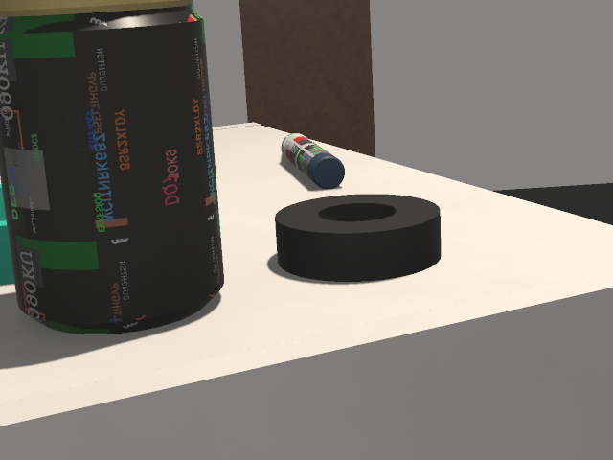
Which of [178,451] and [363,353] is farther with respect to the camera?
[363,353]

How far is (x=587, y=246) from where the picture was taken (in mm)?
398

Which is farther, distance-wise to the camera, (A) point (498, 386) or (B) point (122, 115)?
(A) point (498, 386)

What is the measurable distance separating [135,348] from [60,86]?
0.086 meters

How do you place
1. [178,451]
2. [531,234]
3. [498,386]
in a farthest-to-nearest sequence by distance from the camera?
[531,234]
[498,386]
[178,451]

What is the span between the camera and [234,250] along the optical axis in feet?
1.386

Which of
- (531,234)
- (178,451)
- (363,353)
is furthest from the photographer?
(531,234)

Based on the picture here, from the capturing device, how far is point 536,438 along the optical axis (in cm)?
34.5

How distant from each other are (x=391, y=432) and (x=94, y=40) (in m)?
0.155

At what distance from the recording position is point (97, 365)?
302 millimetres

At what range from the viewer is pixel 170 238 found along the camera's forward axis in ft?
1.059

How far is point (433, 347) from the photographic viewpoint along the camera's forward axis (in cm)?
31.8

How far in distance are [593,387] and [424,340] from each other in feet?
0.252

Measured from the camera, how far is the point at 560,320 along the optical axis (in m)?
0.339

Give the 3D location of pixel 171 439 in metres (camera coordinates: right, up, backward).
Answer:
(-0.039, -0.061, -0.285)

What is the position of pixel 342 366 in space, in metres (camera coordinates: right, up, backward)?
(0.011, -0.042, -0.304)

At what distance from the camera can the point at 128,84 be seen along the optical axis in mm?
306

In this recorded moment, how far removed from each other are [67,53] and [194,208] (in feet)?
0.216

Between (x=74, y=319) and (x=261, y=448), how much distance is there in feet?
0.251

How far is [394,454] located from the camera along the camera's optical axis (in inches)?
12.60

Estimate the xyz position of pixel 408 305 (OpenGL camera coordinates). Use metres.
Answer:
(0.035, -0.026, -0.341)

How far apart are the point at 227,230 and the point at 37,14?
0.174 metres

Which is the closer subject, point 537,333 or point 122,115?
point 122,115
